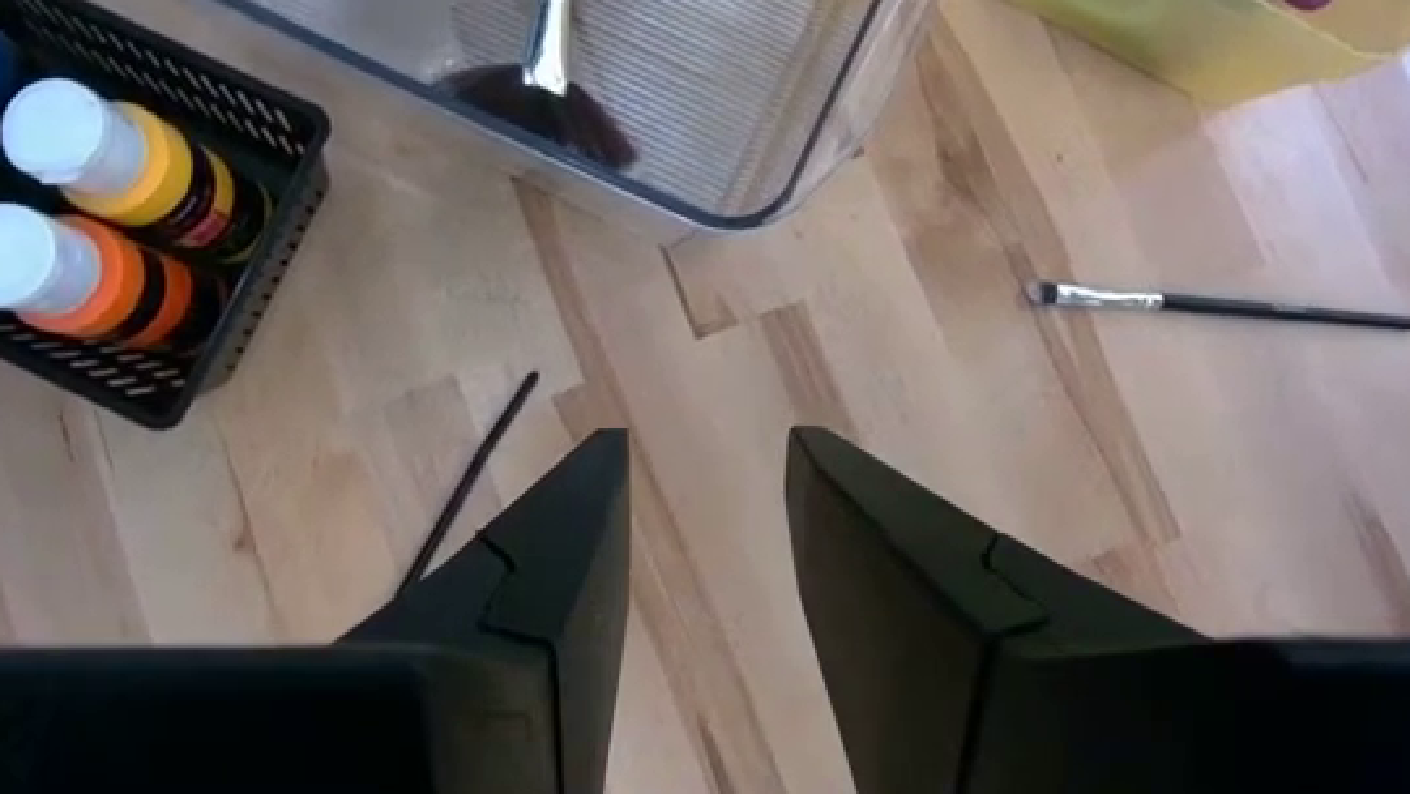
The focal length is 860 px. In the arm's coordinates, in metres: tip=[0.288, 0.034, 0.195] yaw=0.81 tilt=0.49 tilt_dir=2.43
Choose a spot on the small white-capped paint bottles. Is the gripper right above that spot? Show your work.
Small white-capped paint bottles: pixel (147, 165)
Going straight down, the gripper lands at: (694, 454)
Offset right in the image: about -0.156 m
Offset up in the image: about 0.082 m
Image right, in the arm's axes = (cos(yaw), sin(yaw)) = (cos(0.81), sin(0.81)) = (0.689, 0.724)
Image up, in the arm's axes = (-sin(yaw), cos(yaw)) = (-0.724, 0.689)
Move = offset right * image right + offset up * image up = -0.156 * (0.689, 0.724) + 0.082 * (-0.724, 0.689) = (-0.167, -0.056) m
Target = tip + move = (0.288, 0.034) + (-0.167, -0.056) = (0.121, -0.022) m
Length of the move = sqrt((-0.167)^2 + (-0.056)^2) = 0.176 m
Lined up (within 0.02 m)? 0.176 >= 0.02, so no
